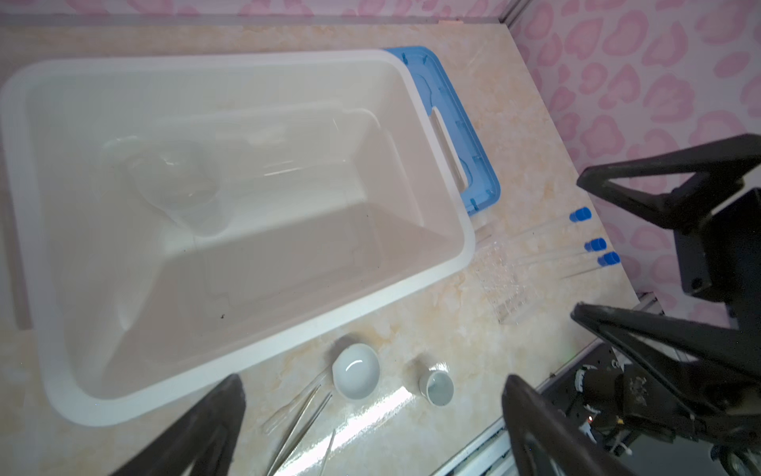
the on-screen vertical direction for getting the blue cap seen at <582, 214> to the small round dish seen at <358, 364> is down
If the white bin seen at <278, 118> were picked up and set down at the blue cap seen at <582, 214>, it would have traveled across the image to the right.
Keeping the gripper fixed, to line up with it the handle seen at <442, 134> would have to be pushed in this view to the left.
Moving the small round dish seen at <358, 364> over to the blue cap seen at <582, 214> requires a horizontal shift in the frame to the right.
